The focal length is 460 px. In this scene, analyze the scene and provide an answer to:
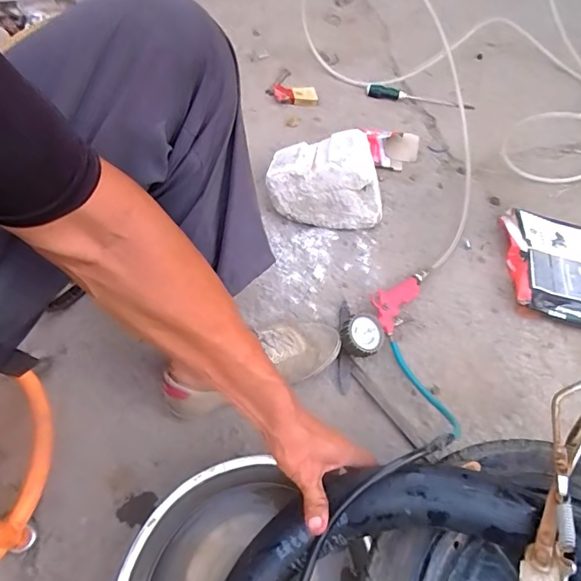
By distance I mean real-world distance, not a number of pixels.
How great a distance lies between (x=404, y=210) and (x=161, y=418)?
628mm

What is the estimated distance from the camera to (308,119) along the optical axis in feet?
3.703

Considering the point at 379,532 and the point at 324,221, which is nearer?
the point at 379,532

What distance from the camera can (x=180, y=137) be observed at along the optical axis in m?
0.428

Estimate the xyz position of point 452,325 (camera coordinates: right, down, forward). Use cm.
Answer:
(29.8, 6.3, 80.4)

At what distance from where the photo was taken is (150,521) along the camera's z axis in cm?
54.4

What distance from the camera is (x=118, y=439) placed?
0.687 meters

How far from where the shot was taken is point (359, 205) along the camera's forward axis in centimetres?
87.3

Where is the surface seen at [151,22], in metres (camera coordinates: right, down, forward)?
(-0.106, -0.211, 0.374)

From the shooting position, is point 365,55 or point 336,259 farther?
point 365,55

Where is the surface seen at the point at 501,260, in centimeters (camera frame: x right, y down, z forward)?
(43.4, -6.2, 88.6)

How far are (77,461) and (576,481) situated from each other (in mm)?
631

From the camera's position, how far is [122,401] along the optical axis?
718 millimetres

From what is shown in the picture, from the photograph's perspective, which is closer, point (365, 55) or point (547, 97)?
point (547, 97)

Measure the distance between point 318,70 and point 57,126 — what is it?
3.472 feet

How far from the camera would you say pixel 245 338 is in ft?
1.381

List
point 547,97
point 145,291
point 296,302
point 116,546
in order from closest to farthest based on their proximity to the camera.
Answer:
point 145,291 < point 116,546 < point 296,302 < point 547,97

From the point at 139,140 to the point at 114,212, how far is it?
0.318 feet

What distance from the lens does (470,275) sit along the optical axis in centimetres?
86.0

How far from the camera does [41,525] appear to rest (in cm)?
63.1

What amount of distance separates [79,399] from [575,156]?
3.890 feet

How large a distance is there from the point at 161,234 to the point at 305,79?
3.336ft

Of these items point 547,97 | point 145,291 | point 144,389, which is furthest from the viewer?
point 547,97
